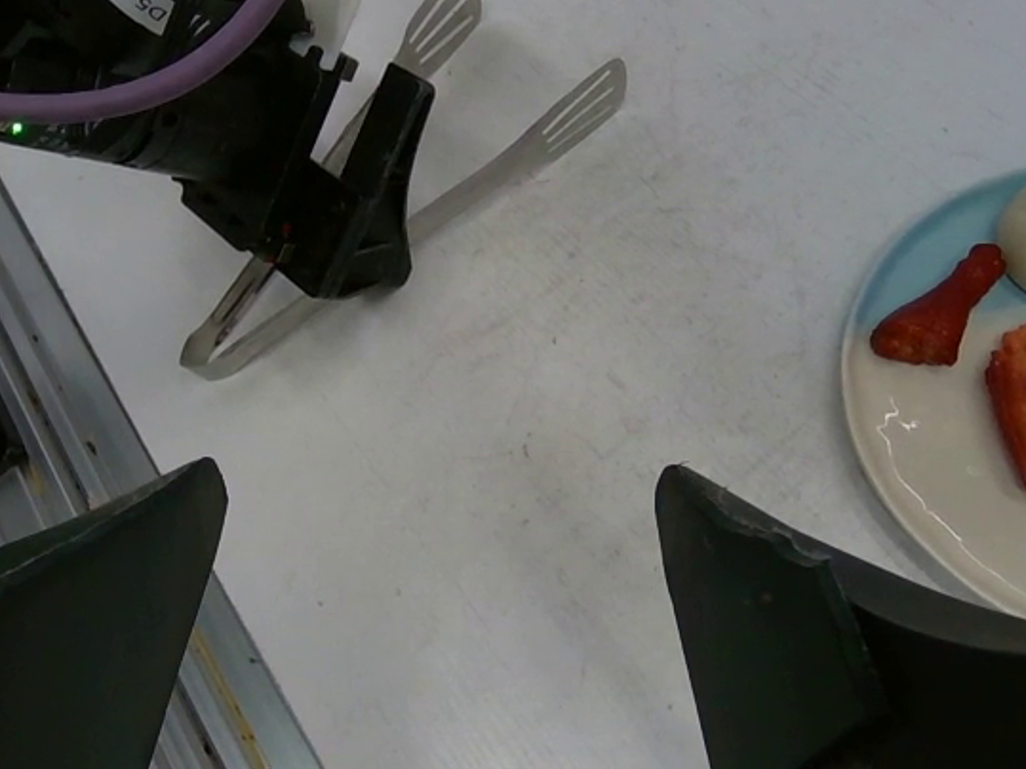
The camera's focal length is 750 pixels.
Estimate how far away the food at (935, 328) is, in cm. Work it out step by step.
Actual size ≈ 5.8 cm
Opposite edges: (894, 361), (1004, 273)
Size in pixels = √((1004 - 894)² + (361 - 273)²) = 141 px
Depth = focal length × actual size / size in pixels = 750 × 5.8 / 141 = 30.9 cm
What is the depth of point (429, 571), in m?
0.339
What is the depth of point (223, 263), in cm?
43.2
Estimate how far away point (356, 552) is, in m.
0.351
